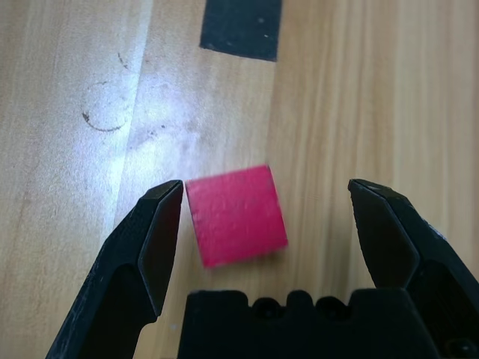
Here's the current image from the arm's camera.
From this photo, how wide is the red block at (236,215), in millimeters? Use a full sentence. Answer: In reality, the red block at (236,215) is 38mm wide.
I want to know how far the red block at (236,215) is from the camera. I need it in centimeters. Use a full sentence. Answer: In this image, the depth of the red block at (236,215) is roughly 12.3cm.
